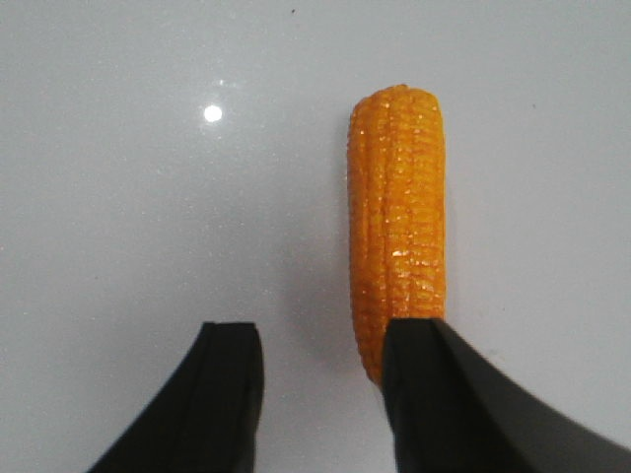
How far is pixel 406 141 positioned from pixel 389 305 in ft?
0.226

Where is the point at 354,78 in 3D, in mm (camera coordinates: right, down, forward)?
(23, -81, 267)

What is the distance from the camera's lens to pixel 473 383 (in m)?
0.083

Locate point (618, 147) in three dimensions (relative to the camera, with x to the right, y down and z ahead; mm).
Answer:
(158, -40, 252)

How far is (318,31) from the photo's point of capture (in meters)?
0.277

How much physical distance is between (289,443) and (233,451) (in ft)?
0.501

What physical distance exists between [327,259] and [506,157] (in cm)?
10.7

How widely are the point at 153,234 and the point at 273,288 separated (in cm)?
6.6

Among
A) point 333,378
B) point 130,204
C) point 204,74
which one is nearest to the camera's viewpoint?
point 333,378

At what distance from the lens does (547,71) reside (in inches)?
10.49

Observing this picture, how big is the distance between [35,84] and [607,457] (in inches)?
11.75

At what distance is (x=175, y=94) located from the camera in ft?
0.870

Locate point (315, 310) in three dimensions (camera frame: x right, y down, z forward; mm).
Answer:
(1, 41, 229)

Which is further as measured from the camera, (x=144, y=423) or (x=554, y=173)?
(x=554, y=173)

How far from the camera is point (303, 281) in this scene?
0.233m

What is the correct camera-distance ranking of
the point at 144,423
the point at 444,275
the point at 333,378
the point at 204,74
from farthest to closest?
the point at 204,74 → the point at 333,378 → the point at 444,275 → the point at 144,423

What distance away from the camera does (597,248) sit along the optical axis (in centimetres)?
23.7

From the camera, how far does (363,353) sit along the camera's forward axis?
0.196m

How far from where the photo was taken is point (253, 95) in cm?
26.5

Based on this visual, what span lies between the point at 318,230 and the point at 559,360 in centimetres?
12.5

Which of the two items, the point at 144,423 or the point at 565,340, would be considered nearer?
the point at 144,423

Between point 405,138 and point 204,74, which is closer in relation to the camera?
point 405,138

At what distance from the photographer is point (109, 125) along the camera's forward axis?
10.23 inches
